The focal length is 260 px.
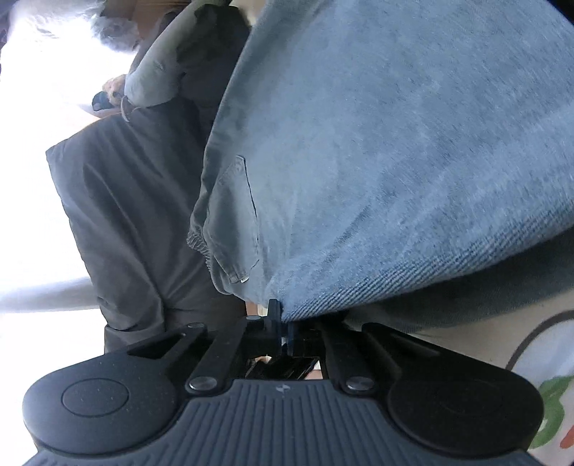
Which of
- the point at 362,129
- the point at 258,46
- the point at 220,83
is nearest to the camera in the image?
the point at 362,129

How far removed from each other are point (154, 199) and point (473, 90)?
51.0cm

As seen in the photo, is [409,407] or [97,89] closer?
[409,407]

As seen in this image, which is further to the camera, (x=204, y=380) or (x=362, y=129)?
(x=362, y=129)

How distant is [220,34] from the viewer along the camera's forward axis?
25.3 centimetres

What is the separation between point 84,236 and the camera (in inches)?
18.70

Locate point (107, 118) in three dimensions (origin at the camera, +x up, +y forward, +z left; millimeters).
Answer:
(269, 435, 383)

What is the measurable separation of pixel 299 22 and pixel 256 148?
0.499ft

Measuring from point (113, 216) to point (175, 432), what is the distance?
53.5cm

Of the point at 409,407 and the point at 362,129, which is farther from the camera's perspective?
the point at 362,129

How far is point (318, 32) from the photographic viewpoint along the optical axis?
0.161 m

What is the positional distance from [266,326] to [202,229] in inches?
13.78

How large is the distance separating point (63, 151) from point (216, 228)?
0.453 meters

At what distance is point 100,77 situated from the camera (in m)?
0.450

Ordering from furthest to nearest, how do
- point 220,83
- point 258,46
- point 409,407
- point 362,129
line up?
point 220,83, point 258,46, point 362,129, point 409,407

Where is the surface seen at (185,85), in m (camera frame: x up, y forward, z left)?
(0.242, 0.337, 0.152)

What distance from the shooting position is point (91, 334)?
1.853 ft

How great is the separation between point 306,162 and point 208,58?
0.733ft

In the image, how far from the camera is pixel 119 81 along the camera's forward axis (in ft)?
1.433

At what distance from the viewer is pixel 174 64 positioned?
0.313 meters

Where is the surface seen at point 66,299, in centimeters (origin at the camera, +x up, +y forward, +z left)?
(-14.7, 52.3, 57.8)

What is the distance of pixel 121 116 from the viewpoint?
430mm

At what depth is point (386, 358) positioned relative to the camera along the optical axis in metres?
0.069
